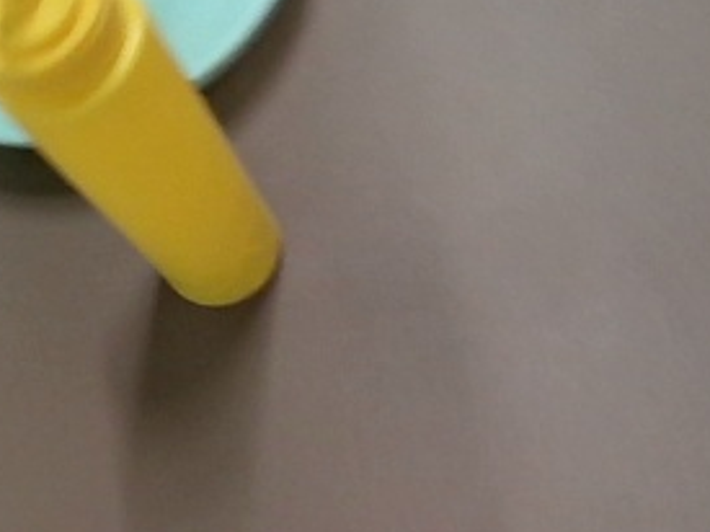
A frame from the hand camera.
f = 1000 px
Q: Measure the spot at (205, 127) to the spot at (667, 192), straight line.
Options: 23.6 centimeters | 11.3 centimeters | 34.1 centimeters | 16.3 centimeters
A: 16.3 centimeters
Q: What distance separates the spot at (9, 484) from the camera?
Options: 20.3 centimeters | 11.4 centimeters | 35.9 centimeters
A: 35.9 centimeters
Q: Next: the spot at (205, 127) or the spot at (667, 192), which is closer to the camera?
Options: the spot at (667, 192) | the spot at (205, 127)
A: the spot at (205, 127)
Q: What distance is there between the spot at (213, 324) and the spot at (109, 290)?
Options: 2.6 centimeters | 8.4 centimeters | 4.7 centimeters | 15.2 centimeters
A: 4.7 centimeters
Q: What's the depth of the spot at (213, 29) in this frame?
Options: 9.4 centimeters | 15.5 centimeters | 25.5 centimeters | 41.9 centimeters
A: 41.9 centimeters
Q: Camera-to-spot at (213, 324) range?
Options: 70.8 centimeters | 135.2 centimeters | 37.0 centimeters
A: 37.0 centimeters
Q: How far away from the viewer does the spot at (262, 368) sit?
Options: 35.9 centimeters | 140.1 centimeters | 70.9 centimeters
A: 35.9 centimeters
